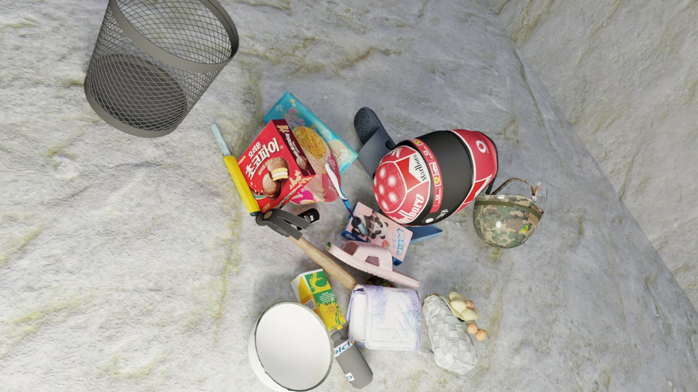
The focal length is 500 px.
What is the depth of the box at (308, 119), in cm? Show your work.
Opposite edges: (274, 105), (348, 168)
True size ≈ 23.9 cm
Apparent size = √((348 − 274)² + (168 − 105)²) = 97 px
Distance = focal length × true size ÷ apparent size = 500 × 23.9 ÷ 97 = 123.2 cm
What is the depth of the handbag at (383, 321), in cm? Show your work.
Opposite edges: (346, 317), (421, 317)
True size ≈ 15.3 cm
Apparent size = 421 − 346 = 75 px
Distance = focal length × true size ÷ apparent size = 500 × 15.3 ÷ 75 = 102.0 cm
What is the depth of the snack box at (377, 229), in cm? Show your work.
Opposite edges: (349, 217), (407, 249)
True size ≈ 15.3 cm
Apparent size = √((407 − 349)² + (249 − 217)²) = 66 px
Distance = focal length × true size ÷ apparent size = 500 × 15.3 ÷ 66 = 115.9 cm
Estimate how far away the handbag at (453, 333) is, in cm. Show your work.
Opposite edges: (439, 294), (460, 374)
True size ≈ 18.4 cm
Apparent size = √((460 − 439)² + (374 − 294)²) = 83 px
Distance = focal length × true size ÷ apparent size = 500 × 18.4 ÷ 83 = 110.8 cm
